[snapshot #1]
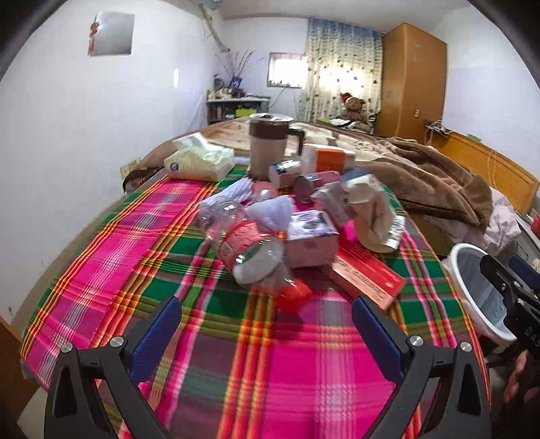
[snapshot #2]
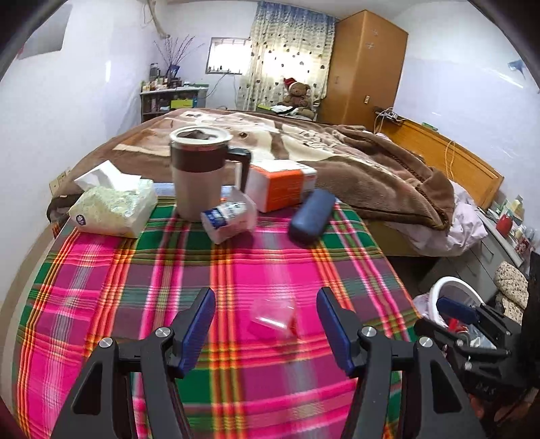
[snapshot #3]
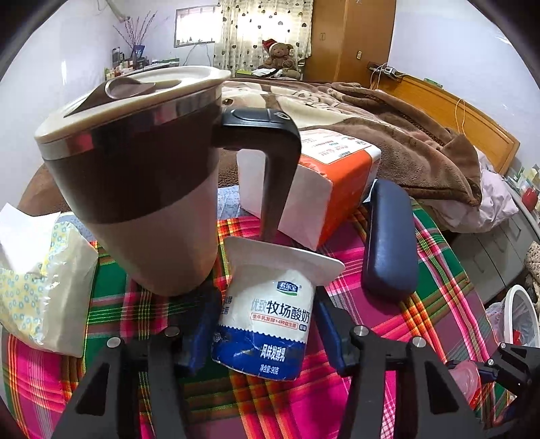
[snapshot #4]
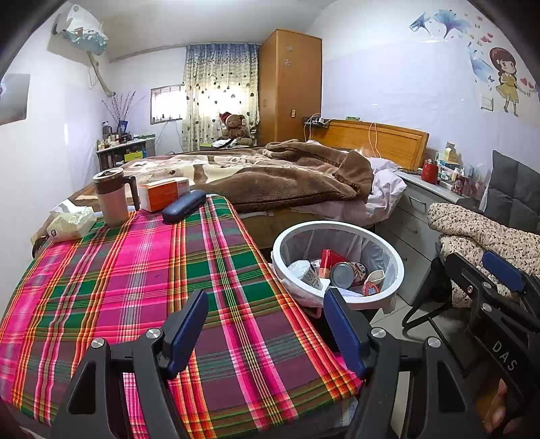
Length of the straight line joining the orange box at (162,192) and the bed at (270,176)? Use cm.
about 48.0 cm
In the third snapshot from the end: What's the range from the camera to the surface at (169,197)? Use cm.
about 34.0 cm
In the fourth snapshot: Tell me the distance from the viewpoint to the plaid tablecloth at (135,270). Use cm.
about 29.0 cm
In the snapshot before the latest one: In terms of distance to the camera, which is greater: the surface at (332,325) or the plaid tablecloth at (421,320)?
the plaid tablecloth at (421,320)
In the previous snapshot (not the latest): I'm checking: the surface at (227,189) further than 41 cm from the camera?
no
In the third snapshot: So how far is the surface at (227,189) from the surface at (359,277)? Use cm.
about 15.5 cm
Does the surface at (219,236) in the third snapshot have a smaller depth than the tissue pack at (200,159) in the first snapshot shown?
yes
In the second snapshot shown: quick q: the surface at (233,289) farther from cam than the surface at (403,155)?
no
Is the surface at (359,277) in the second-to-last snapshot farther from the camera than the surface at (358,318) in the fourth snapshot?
yes
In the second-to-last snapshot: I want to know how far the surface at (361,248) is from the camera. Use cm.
about 17.9 cm
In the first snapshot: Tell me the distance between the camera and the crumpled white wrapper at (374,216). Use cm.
about 24.2 cm
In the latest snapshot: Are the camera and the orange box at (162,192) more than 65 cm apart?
no
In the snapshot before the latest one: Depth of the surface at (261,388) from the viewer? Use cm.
about 10.1 cm
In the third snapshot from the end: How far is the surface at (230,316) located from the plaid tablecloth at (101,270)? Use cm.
about 18.3 cm
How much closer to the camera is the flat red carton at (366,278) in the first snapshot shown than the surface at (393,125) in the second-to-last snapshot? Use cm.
62.0 cm
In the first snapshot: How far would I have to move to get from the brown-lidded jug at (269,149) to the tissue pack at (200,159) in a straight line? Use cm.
about 14.1 cm
